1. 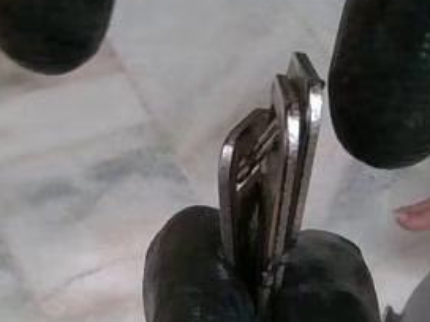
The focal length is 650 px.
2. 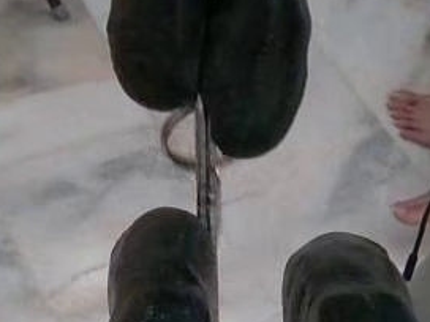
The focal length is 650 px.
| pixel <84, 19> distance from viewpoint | 1180 mm |
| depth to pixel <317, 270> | 92 mm |
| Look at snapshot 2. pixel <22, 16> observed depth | 1184 mm |
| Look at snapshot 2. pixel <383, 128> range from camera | 1066 mm |
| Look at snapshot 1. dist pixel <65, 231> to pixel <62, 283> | 82 mm |
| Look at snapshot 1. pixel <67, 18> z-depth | 80 mm |
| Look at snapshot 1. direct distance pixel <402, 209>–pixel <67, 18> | 886 mm |
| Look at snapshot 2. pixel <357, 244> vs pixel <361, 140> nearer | pixel <357, 244> |
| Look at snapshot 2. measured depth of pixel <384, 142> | 1052 mm |
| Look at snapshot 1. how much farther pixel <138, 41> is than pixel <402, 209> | 215 mm |
